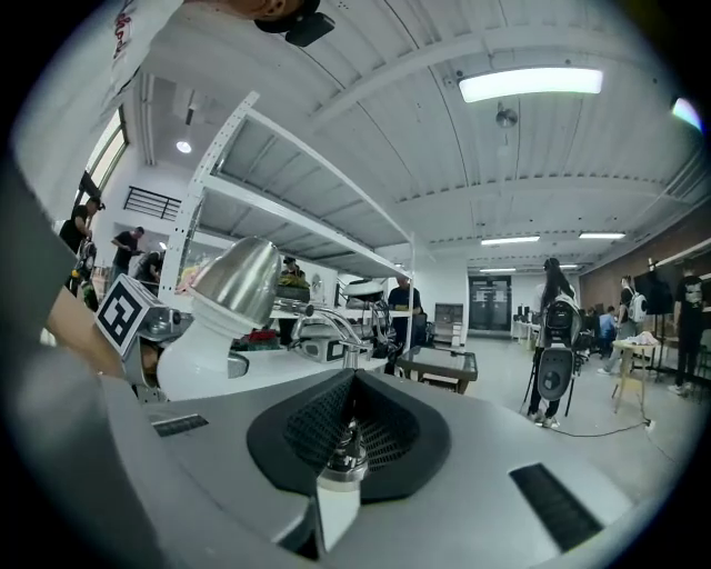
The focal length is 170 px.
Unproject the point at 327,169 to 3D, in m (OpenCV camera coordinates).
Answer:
(-0.170, -0.675, 0.871)

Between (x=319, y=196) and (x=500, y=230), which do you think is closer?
(x=319, y=196)

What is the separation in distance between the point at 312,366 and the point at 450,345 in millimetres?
4657

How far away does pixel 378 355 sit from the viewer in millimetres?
1357

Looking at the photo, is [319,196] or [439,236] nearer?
[319,196]

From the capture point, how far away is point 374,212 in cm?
135.5

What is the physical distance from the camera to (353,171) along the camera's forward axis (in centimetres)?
209.9

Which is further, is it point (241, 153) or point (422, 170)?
point (422, 170)

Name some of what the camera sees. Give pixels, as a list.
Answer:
- shade (230, 288)

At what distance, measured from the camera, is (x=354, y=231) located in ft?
5.852

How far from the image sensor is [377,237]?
1875 millimetres

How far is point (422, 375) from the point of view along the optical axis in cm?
153.9

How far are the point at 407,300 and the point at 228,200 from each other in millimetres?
1923

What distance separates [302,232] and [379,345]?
1116 mm

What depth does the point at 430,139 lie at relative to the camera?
142.7cm

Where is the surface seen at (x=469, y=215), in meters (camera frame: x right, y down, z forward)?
(2.171, -1.310, 2.713)

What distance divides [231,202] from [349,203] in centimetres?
88.6

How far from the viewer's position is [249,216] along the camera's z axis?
27.64 inches
